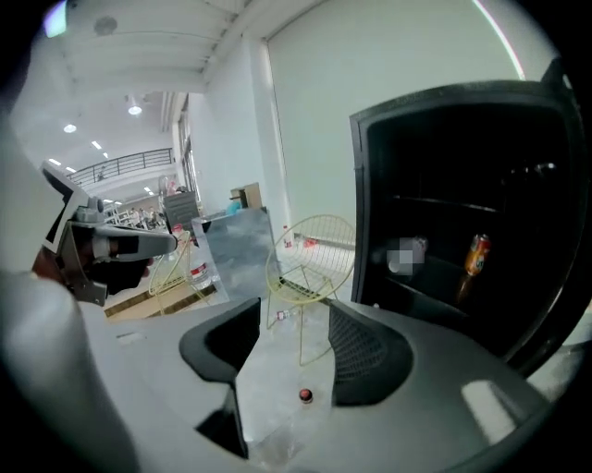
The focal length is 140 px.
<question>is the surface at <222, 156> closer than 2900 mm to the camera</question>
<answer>Yes.</answer>
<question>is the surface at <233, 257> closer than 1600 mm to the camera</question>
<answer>Yes.</answer>
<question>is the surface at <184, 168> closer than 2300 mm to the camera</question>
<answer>No.</answer>
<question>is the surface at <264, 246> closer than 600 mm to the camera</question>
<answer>No.</answer>
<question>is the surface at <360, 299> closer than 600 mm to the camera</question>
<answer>Yes.</answer>
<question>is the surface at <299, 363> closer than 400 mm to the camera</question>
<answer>No.</answer>
